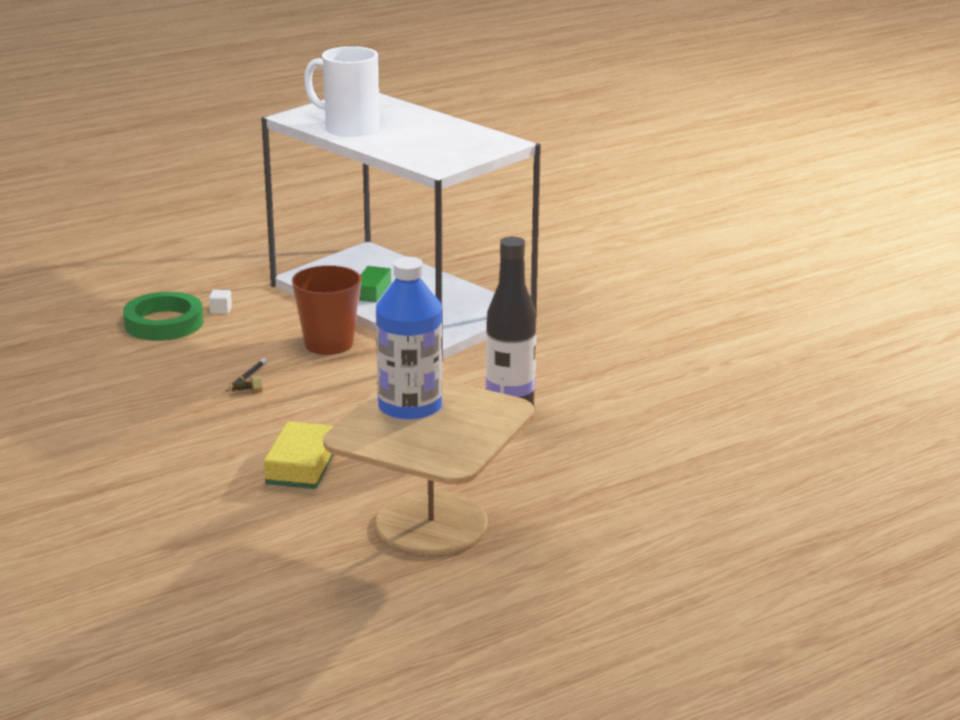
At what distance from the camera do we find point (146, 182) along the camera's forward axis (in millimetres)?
2711

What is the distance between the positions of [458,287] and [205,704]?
92.8 centimetres

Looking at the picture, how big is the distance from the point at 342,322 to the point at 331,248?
0.36 m

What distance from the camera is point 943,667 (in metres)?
1.57

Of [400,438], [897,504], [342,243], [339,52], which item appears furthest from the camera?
[342,243]

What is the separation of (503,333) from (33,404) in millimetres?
596

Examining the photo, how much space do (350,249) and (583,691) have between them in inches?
41.47

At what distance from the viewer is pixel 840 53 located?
3398mm

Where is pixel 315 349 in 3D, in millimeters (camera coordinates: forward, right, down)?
(2153, -216, -14)

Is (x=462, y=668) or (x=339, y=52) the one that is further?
(x=339, y=52)

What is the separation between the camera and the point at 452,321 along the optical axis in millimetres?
2214

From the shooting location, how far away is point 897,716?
59.36 inches

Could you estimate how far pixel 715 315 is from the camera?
2269 mm

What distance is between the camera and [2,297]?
2.31 metres

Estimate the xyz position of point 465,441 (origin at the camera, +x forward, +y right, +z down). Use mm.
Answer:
(1696, -15, 84)

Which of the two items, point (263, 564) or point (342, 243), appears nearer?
point (263, 564)

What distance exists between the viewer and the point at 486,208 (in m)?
2.62

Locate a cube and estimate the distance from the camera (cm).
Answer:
[220,302], 225.4 cm
